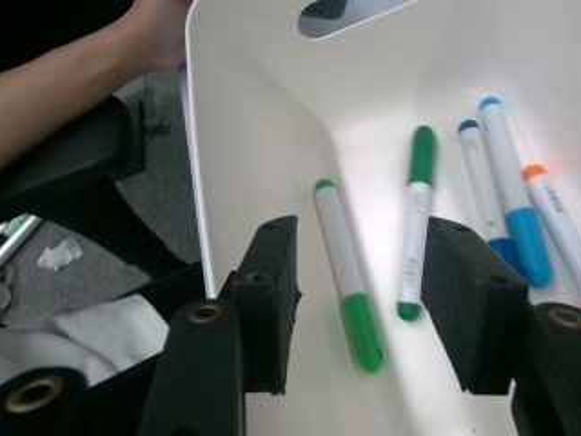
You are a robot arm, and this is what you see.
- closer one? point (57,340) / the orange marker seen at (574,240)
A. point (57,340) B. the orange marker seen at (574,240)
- B
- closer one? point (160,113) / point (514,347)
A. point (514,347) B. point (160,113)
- A
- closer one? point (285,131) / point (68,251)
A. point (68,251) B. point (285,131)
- B
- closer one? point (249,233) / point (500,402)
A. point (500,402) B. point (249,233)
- B
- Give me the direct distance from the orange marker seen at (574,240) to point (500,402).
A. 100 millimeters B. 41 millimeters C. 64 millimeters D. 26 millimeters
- A
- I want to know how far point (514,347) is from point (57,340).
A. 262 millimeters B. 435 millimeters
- B
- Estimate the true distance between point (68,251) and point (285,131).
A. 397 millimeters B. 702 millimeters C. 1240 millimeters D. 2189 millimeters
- C
